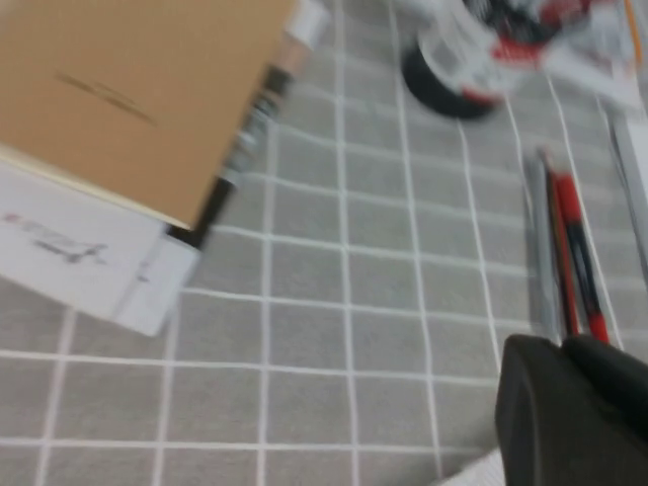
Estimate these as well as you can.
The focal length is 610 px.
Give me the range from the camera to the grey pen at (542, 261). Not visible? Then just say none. 40.5 cm, roughly.
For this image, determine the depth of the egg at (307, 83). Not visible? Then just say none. none
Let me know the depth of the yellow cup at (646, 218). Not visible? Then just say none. none
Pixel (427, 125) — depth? Around 42.9 cm.
